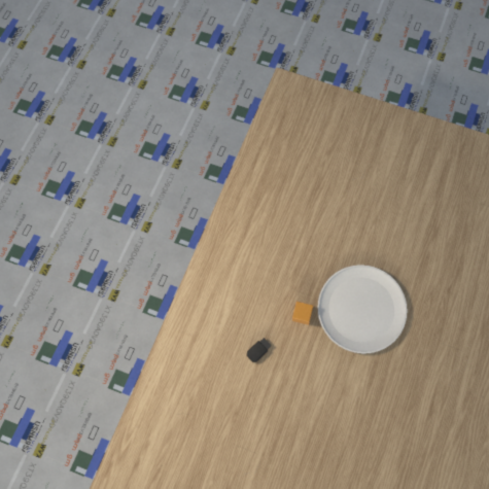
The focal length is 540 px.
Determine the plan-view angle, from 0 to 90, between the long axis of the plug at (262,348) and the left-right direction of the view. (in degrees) 42
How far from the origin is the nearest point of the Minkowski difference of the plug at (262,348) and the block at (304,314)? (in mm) 55
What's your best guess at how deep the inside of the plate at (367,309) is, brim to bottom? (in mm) 9
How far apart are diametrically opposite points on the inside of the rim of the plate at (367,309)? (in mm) 147
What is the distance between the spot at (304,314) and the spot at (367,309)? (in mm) 113
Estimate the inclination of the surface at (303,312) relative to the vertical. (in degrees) 90
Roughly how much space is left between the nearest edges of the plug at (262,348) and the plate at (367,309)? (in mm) 91
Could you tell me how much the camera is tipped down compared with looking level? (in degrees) 72
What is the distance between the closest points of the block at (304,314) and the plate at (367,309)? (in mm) 8
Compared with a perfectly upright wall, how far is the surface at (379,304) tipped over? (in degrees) 90
